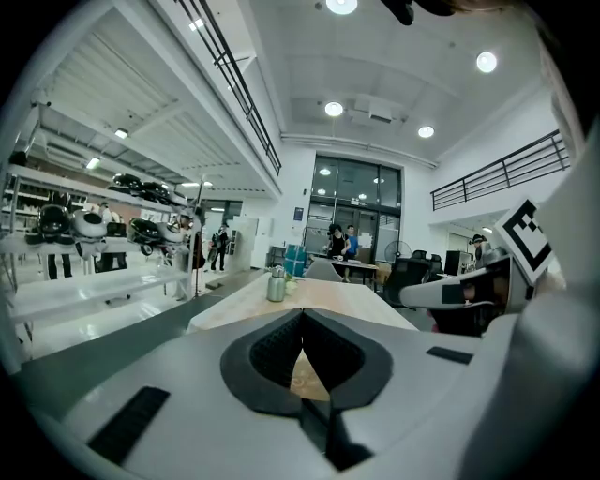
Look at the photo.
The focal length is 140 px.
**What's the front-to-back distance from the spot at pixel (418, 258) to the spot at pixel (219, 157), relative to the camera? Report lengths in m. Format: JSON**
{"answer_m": 0.55}

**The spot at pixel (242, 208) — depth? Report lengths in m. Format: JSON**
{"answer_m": 5.02}

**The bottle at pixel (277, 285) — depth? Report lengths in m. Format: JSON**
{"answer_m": 0.54}

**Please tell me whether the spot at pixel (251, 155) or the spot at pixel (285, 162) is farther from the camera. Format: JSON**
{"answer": "spot at pixel (285, 162)"}

